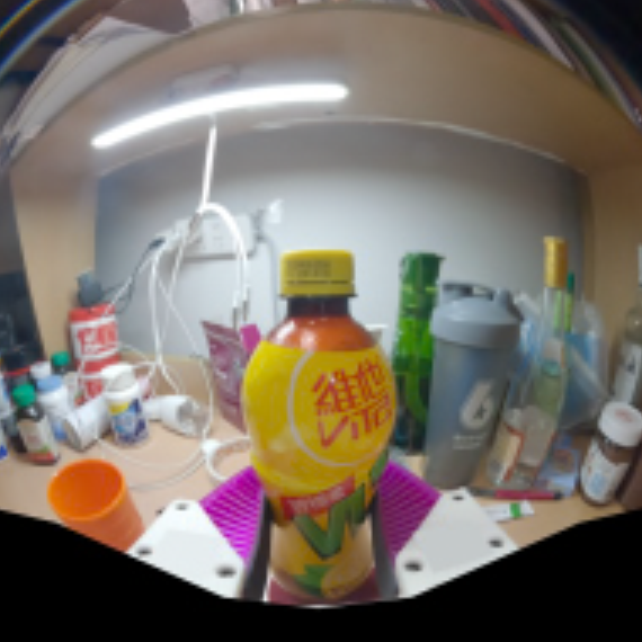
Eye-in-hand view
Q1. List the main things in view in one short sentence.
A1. There is a yellow drink bottle, an orange cup, a grey shaker bottle, a green bottle, small pill bottles, white cables and a lit strip light on a desk with a shelf.

Q2. Quick one: the orange cup seen at (92, 498) nearer the lens than the strip light seen at (221, 103)? Return JSON.
A2. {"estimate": true}

Q3. How far is the grey flask seen at (474, 380) from me, looking through this camera (inches)? Return JSON.
A3. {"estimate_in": 9.4}

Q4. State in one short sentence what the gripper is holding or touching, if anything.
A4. The gripper is holding a yellow-capped drink bottle with a yellow label.

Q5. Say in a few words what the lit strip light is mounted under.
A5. Under the wooden shelf

